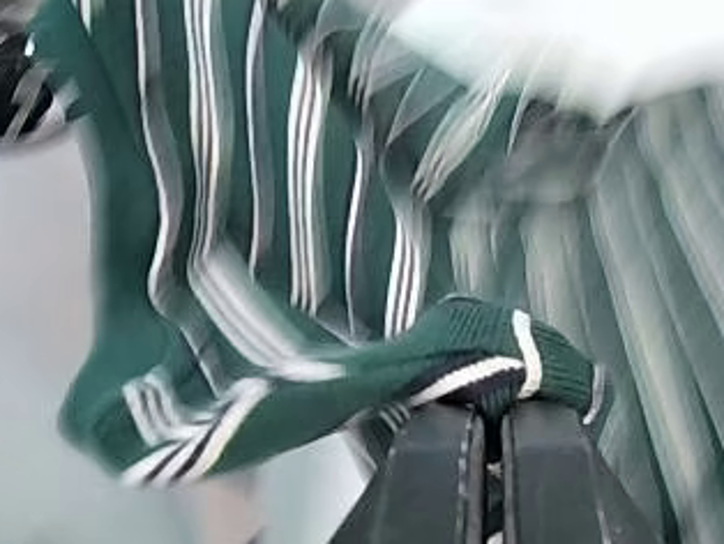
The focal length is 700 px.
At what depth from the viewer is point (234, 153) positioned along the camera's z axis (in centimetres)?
20.1

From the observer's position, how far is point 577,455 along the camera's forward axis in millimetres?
69

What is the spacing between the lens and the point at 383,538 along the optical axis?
0.062 meters

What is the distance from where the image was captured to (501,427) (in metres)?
0.083

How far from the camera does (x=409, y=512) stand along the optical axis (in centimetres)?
6.4

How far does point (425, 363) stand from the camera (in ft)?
0.298
